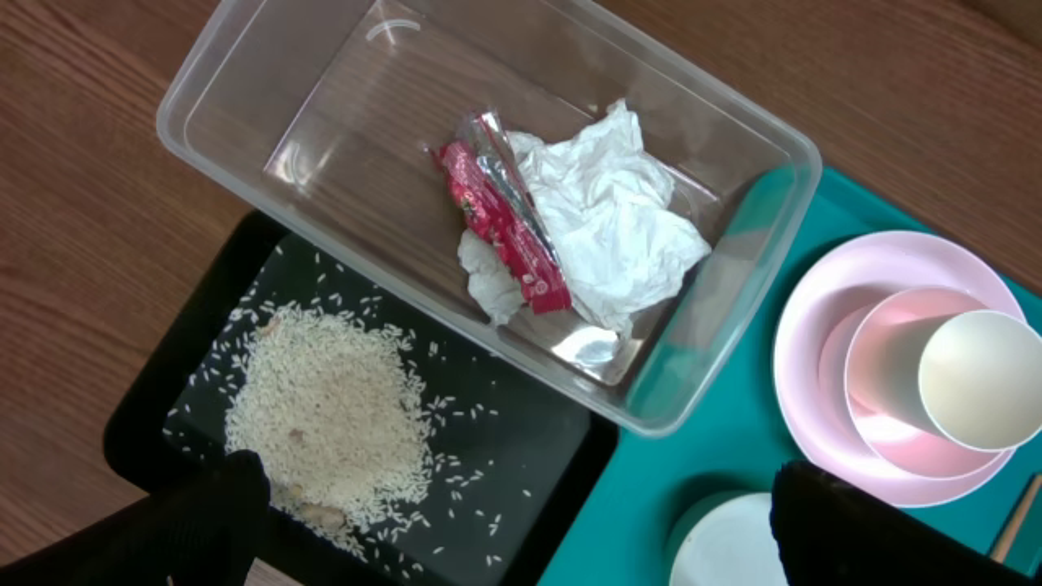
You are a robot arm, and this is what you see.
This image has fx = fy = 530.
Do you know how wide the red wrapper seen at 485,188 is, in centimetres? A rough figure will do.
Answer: 4 cm, roughly.
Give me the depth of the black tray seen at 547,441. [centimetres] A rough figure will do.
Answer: It's roughly 36 cm from the lens.
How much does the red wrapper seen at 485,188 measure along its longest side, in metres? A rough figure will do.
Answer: Roughly 0.12 m.
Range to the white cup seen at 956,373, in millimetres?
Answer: That's 285 mm.
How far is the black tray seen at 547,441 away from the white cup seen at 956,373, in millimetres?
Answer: roughly 240 mm
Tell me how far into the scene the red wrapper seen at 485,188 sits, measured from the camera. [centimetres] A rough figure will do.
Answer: 32 cm from the camera.
